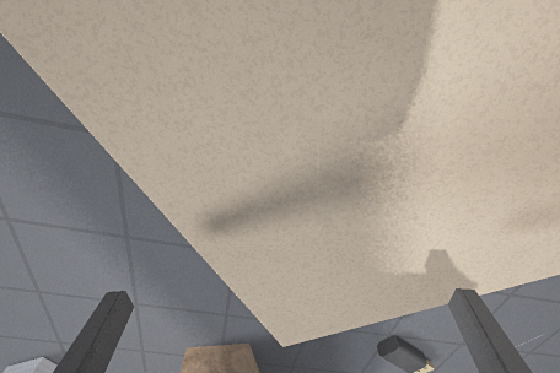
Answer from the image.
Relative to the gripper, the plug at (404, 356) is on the right.
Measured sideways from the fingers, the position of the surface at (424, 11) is 0.030m to the right.
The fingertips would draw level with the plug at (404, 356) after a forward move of 0.038m.
